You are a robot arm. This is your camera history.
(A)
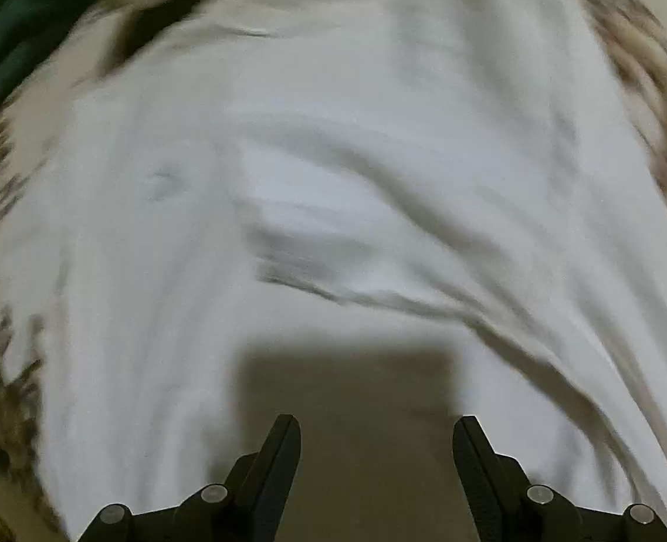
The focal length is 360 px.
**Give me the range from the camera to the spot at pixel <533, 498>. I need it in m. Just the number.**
0.056

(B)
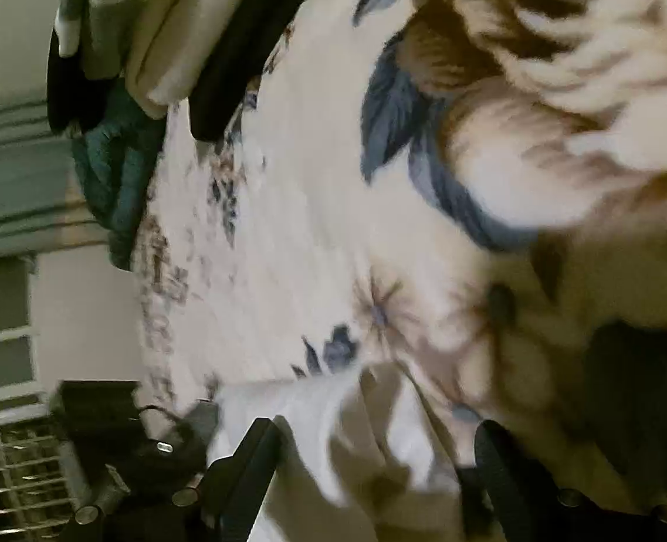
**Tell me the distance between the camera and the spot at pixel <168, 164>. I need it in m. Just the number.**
0.545

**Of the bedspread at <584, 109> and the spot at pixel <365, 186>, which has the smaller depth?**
bedspread at <584, 109>

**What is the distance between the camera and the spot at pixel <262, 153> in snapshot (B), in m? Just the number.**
0.222

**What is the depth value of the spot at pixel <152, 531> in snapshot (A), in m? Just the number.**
0.063

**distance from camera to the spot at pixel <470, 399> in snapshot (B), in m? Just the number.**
0.099

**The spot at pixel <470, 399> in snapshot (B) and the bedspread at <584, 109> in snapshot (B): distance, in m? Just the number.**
0.089

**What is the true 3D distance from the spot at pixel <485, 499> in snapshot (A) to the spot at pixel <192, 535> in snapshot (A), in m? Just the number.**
0.069

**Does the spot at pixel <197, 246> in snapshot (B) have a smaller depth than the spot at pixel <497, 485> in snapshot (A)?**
no

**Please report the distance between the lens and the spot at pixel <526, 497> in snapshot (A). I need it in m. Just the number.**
0.057

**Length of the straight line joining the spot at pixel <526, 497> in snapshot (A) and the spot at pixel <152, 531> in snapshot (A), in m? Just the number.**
0.088

